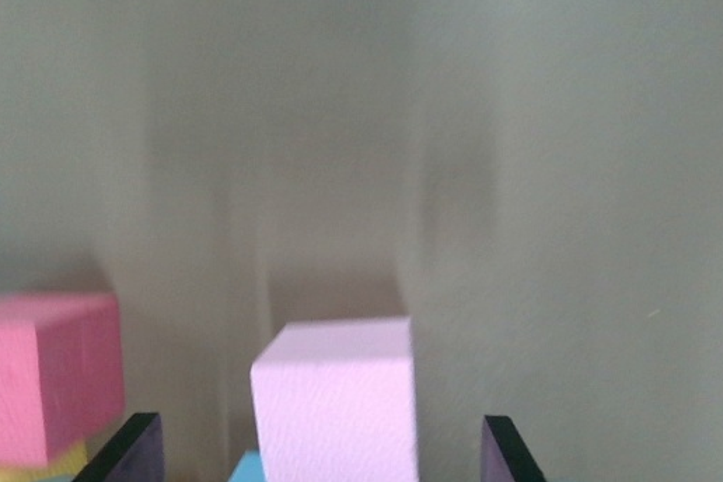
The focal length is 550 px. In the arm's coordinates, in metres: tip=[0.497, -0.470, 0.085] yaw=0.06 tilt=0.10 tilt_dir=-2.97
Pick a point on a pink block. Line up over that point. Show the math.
Pink block: pixel (334, 416)
Spot straight below the gripper: (337, 400)
Error right in the image ≈ -0.001 m
Error up in the image ≈ -0.006 m
Image right, in the arm's axes = (cos(yaw), sin(yaw)) = (cos(0.06), sin(0.06)) = (0.998, 0.060)
Image up, in the arm's axes = (-sin(yaw), cos(yaw)) = (-0.060, 0.998)
Move = error right * image right + error up * image up = -0.001 * (0.998, 0.060) + (-0.006) * (-0.060, 0.998) = (-0.001, -0.006) m
Target = tip + move = (0.497, -0.470) + (-0.001, -0.006) = (0.496, -0.476) m
Distance to move = sqrt((-0.001)^2 + (-0.006)^2) = 0.006 m
Lined up before moving (within 0.02 m)? 0.006 < 0.02, so yes
